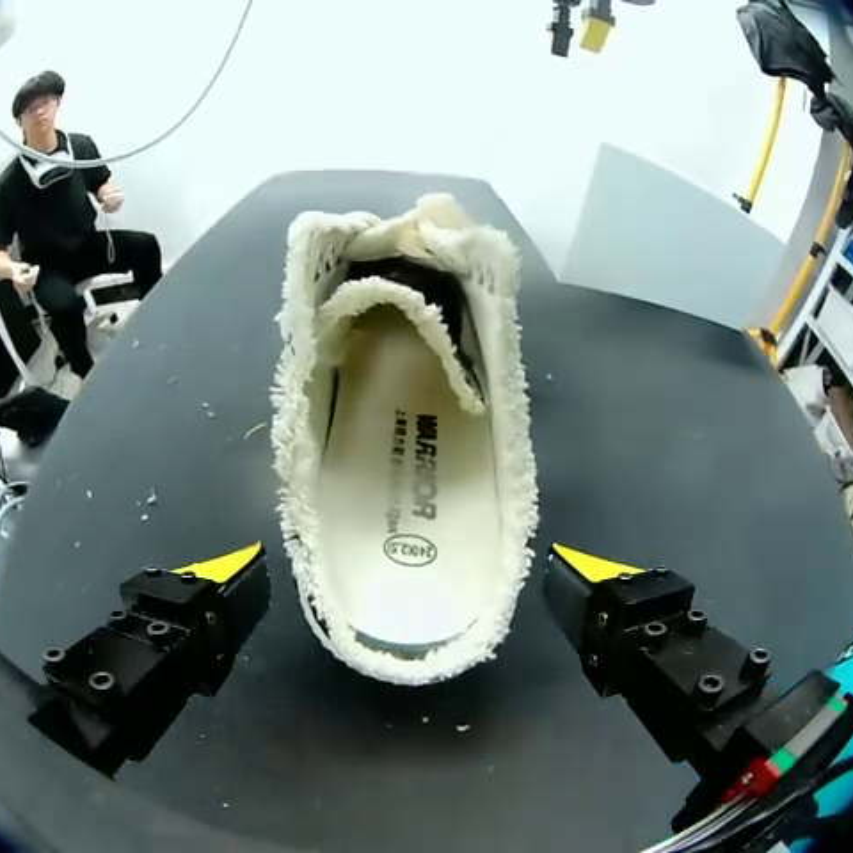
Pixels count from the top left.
the shoe physical width: 73 mm.
the insole camera depth: 136 mm.
the shoe depth from viewpoint: 158 mm.
range the insole at (x=406, y=478) to the shoe at (x=398, y=395): 39 mm.
